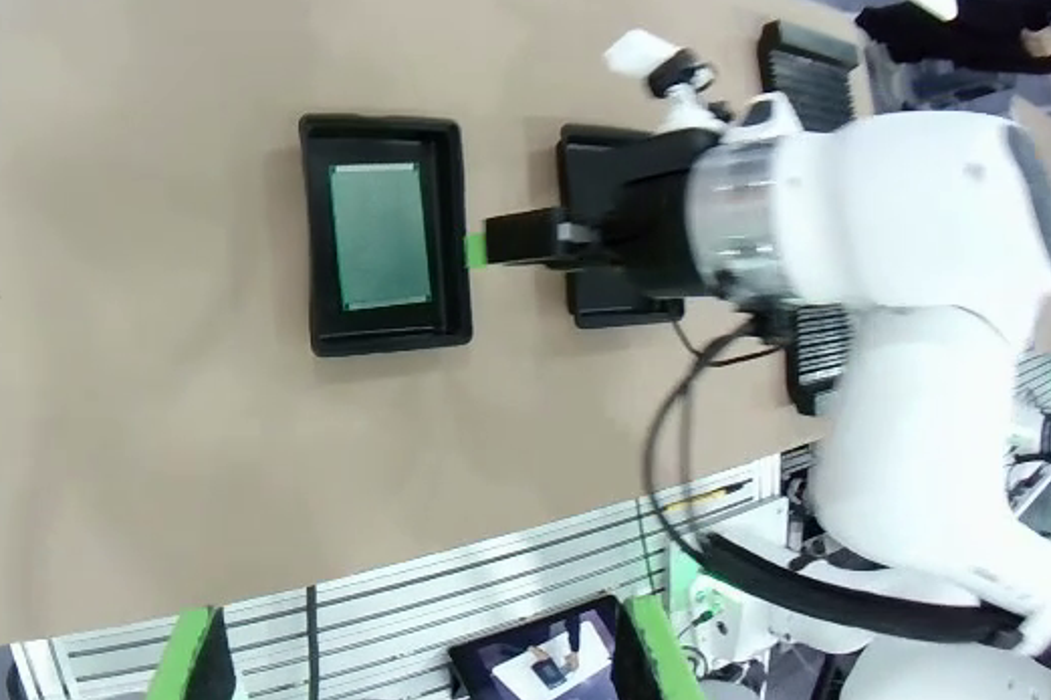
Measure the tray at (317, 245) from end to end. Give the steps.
Real size ≈ 19.1 cm
Edge pixels: (379, 118), (392, 351)
Size in pixels = √((392 − 379)² + (351 − 118)²) = 233 px
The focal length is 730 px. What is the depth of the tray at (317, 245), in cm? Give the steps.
Depth = focal length × real size / size in pixels = 730 × 19.1 / 233 = 59.8 cm
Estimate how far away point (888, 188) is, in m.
0.255
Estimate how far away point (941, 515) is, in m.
0.271
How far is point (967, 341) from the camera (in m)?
0.260
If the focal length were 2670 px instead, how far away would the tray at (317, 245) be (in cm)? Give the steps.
Depth = focal length × real size / size in pixels = 2670 × 19.1 / 233 = 218.9 cm
